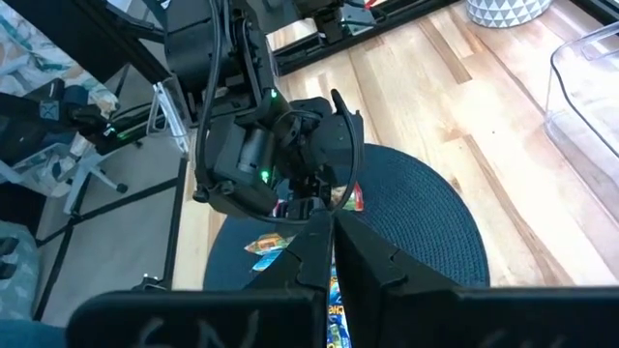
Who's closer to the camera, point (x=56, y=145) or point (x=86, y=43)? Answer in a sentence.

Pretty sure it's point (x=56, y=145).

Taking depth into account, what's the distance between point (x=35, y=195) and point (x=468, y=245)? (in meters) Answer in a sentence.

I get 2.939 m.

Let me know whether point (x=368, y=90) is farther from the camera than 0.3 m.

yes

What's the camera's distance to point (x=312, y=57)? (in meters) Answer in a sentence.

Point (x=312, y=57) sits about 0.651 m away.

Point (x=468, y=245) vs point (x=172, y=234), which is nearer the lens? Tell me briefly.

Point (x=468, y=245).

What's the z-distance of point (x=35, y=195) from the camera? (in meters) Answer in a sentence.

That's 2.306 m.

